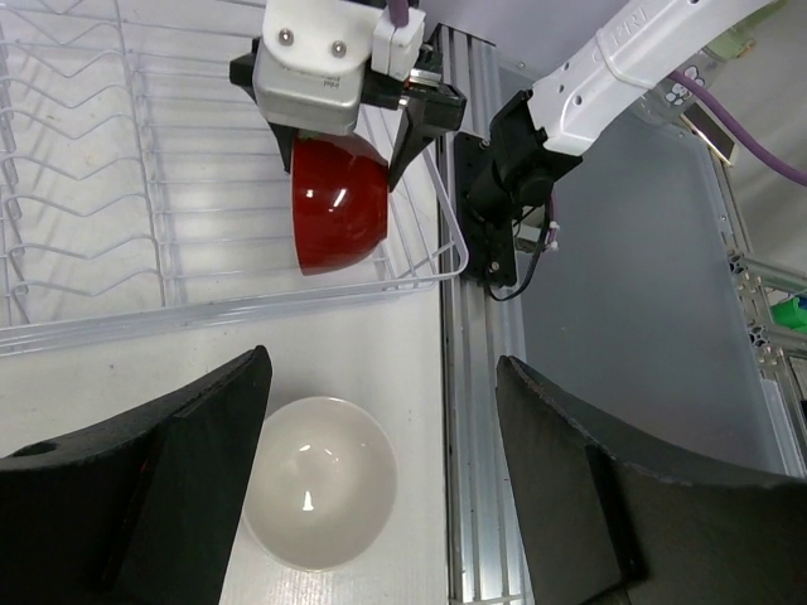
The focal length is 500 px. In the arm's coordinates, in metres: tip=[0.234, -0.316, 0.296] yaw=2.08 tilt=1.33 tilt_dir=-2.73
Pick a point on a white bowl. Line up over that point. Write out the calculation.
White bowl: at (323, 482)
Spot straight below the gripper: (258, 465)
Error right in the picture ~ 0.053 m
Error up in the picture ~ -0.009 m
Picture right, in the arm's axes = (cos(yaw), sin(yaw)) = (cos(2.08), sin(2.08)) = (-0.487, 0.873)
Picture up, in the arm's axes = (-sin(yaw), cos(yaw)) = (-0.873, -0.487)
Move = error right * picture right + error up * picture up = 0.053 * (-0.487, 0.873) + (-0.009) * (-0.873, -0.487) = (-0.018, 0.051) m
Goal = tip + move = (0.234, -0.316) + (-0.018, 0.051) = (0.216, -0.265) m
Length of the move = sqrt((-0.018)**2 + 0.051**2) = 0.054 m
Lined up to begin with (within 0.02 m)? 0.054 >= 0.02, so no
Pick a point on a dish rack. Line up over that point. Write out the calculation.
Dish rack: at (146, 189)
Spot straight below the gripper: (258, 465)
Error right in the picture ~ -0.127 m
Error up in the picture ~ 0.220 m
Picture right, in the arm's axes = (cos(yaw), sin(yaw)) = (cos(2.08), sin(2.08)) = (-0.487, 0.873)
Picture up, in the arm's axes = (-sin(yaw), cos(yaw)) = (-0.873, -0.487)
Move = error right * picture right + error up * picture up = -0.127 * (-0.487, 0.873) + 0.220 * (-0.873, -0.487) = (-0.130, -0.218) m
Goal = tip + move = (0.234, -0.316) + (-0.130, -0.218) = (0.104, -0.534) m
Length of the move = sqrt((-0.130)**2 + (-0.218)**2) = 0.254 m
Lined up to begin with (within 0.02 m)? 0.254 >= 0.02, so no
